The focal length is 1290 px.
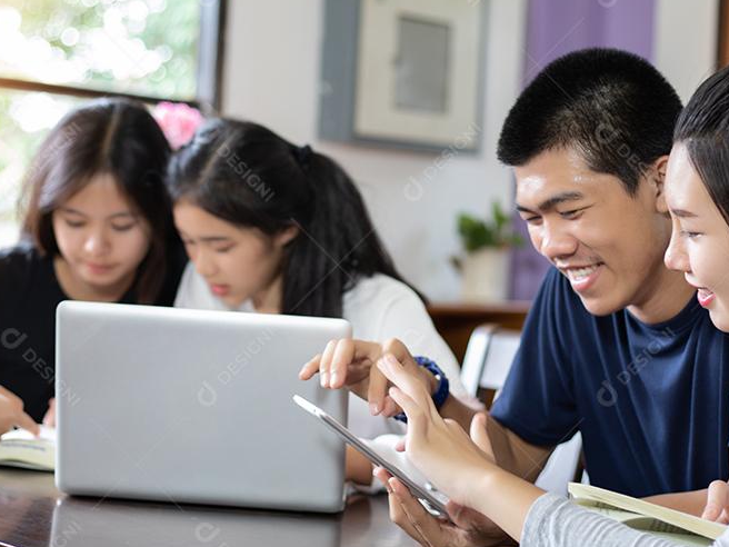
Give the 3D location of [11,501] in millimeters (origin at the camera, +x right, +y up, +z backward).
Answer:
(-382, -247, -1388)

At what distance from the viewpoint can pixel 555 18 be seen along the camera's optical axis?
4.50 meters

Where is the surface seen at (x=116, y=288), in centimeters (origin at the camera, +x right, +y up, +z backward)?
(-43, -3, -220)

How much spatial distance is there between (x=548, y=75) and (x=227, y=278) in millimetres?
689

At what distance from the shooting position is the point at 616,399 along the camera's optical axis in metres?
1.58

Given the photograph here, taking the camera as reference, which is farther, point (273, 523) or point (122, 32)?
point (122, 32)

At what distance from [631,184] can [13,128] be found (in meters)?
2.40

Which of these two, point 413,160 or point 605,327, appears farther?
point 413,160

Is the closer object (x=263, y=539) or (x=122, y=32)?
(x=263, y=539)

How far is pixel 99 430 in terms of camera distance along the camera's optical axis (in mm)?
1411

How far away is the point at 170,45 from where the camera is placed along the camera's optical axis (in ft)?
12.4

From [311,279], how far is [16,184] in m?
1.73

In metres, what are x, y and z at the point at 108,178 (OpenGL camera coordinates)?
(-0.42, 0.15, -2.09)

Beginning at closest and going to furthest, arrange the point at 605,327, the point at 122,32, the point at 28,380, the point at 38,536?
the point at 38,536
the point at 605,327
the point at 28,380
the point at 122,32

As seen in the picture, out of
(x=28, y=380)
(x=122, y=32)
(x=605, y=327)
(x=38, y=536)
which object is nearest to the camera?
(x=38, y=536)

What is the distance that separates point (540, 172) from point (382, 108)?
263 centimetres

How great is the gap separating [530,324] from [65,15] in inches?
90.7

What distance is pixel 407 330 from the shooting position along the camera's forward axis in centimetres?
191

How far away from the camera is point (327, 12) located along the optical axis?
3.96 m

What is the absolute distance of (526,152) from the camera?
4.94 ft

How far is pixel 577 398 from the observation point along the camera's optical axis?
1.63 m

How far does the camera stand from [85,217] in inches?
81.7

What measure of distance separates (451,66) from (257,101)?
2.53 feet
